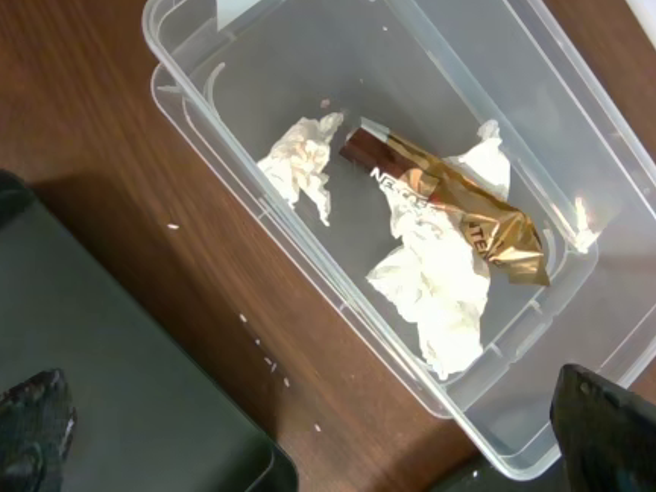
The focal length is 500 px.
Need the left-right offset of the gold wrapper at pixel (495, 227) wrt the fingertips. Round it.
5 inches right

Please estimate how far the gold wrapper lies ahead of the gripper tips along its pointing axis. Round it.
9 inches

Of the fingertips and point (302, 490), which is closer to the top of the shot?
the fingertips

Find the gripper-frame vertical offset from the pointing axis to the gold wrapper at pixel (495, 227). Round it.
3 inches down

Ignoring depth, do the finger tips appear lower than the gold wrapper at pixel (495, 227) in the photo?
yes

